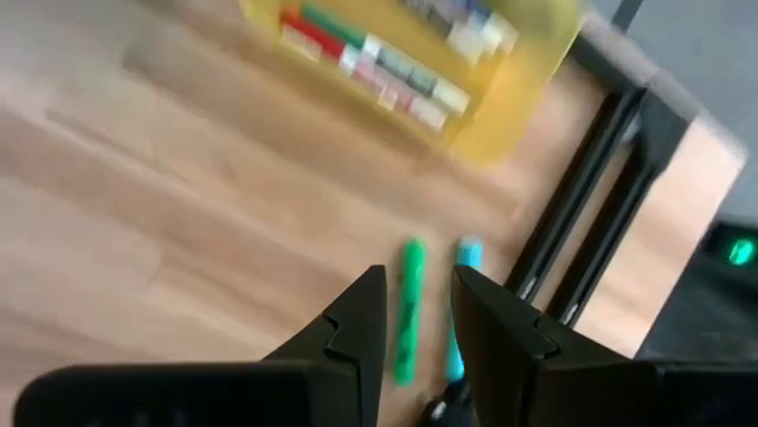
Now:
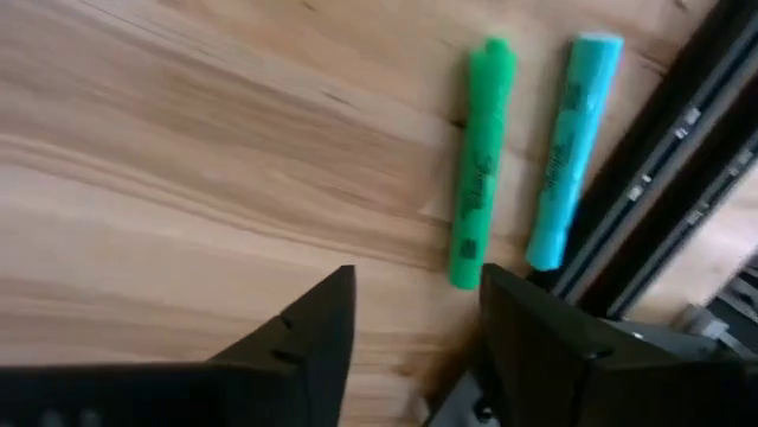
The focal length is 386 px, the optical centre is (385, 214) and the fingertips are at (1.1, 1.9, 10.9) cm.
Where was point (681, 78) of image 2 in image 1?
[523, 261]
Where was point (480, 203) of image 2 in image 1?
[409, 326]
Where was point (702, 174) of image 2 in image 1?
[552, 317]
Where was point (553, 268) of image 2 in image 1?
[460, 376]
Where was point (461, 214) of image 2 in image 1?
[397, 335]
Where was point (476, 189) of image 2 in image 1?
[406, 317]
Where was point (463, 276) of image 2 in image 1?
[401, 377]
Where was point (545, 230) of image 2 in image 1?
[453, 350]
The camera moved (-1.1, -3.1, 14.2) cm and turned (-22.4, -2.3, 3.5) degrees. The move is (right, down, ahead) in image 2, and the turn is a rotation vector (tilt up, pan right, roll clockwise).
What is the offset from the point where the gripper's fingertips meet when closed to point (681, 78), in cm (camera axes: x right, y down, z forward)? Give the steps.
In image 1: (523, 261)
Lens distortion: small
Without the rotation = (523, 261) rotated by (22.4, 2.3, -3.5) degrees = (544, 97)
Parallax in x = 544 − 681 = -137 px
Pixels from centre = 544 − 385 = 159 px
Depth = (focal length × move right − pixels from centre × move ahead) / parallax = (386 × (-1.1) − 159 × 14.2) / (-137) = (-424.6 − 2257.8) / (-137) = -2682.4 / (-137) = 19.6 cm
Right of the camera ≈ 15.3 cm
Down from the camera ≈ -7.0 cm
From the fingertips = (right, down, depth) − fingertips = (15.3, -7.0, 19.6) − (1.1, 1.9, 10.9) = (14.2, -8.9, 8.7) cm
Is that point where the fingertips would close? no
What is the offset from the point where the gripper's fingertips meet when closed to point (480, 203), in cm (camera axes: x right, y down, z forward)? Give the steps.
In image 1: (409, 326)
Lens distortion: small
Without the rotation = (409, 326) rotated by (22.4, 2.3, -3.5) degrees = (426, 170)
Parallax in x = 426 − 480 = -54 px
Pixels from centre = 426 − 385 = 41 px
Depth = (focal length × move right − pixels from centre × move ahead) / parallax = (386 × (-1.1) − 41 × 14.2) / (-54) = (-424.6 − 582.2) / (-54) = -1006.8 / (-54) = 18.6 cm
Right of the camera = (x − centre x) × depth / focal length = (480 − 385) × 18.6 / 386 = 4.6 cm
Down from the camera = (y − centre y) × depth / focal length = (203 − 214) × 18.6 / 386 = -0.5 cm
From the fingertips = (right, down, depth) − fingertips = (4.6, -0.5, 18.6) − (1.1, 1.9, 10.9) = (3.5, -2.4, 7.7) cm
Is that point where the fingertips would close? no
